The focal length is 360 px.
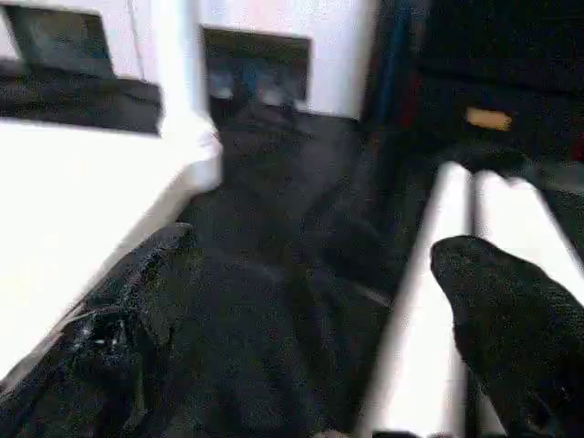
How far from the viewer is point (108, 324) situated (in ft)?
0.235

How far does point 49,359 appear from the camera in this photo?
0.207 ft

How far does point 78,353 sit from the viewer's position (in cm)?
6.6

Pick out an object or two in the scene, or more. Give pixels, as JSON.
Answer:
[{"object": "leg", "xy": [425, 310]}]

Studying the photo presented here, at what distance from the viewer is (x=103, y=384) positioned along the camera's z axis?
0.069 metres

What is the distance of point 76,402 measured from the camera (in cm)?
6.3

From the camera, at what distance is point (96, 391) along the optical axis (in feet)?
0.220
